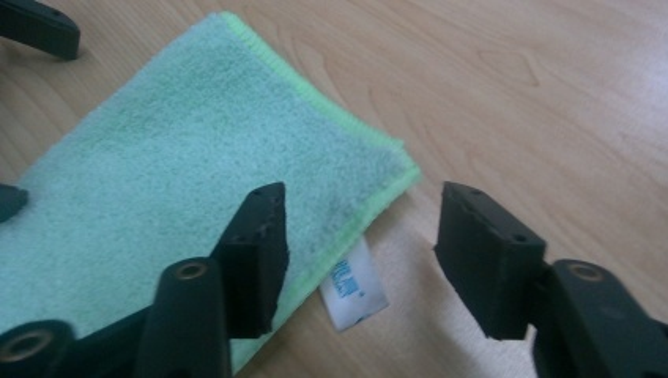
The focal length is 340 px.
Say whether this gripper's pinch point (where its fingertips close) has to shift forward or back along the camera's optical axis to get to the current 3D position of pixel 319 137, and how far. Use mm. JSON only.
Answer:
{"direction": "forward", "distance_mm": 29}

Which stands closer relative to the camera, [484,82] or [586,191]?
[586,191]

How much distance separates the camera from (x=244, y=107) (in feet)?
0.492

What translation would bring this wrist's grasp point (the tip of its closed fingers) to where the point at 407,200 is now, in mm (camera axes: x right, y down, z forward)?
(20, -2, 23)

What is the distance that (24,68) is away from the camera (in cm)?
18.6

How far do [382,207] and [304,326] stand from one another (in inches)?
1.98

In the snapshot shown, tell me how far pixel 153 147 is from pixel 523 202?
15.3 centimetres

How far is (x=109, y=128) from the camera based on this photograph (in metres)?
0.151

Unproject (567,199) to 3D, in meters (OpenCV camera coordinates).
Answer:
(0.090, 0.004, 0.130)

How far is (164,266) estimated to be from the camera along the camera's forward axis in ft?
0.356

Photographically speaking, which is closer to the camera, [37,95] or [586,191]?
[586,191]

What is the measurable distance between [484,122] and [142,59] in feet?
0.574

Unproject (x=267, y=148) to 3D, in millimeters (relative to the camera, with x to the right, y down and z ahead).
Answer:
(-28, -17, 143)

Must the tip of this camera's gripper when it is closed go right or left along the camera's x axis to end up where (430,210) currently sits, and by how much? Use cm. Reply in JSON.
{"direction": "right", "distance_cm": 2.9}

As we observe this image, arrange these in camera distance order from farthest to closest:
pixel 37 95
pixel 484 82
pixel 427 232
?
pixel 37 95 → pixel 484 82 → pixel 427 232

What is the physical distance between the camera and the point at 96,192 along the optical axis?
0.141m

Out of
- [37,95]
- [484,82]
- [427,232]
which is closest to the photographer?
[427,232]

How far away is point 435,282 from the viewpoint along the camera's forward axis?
122 mm

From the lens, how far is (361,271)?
125mm

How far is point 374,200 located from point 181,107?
9.5cm

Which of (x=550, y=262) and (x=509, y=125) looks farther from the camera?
(x=509, y=125)

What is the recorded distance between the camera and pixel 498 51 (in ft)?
0.533

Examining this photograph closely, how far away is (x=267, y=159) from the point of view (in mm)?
140

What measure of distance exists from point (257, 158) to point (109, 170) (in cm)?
6.4

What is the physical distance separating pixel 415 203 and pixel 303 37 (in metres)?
0.106

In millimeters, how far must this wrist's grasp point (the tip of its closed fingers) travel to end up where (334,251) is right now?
19

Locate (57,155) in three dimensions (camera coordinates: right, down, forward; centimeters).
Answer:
(-12.1, -1.5, 14.9)
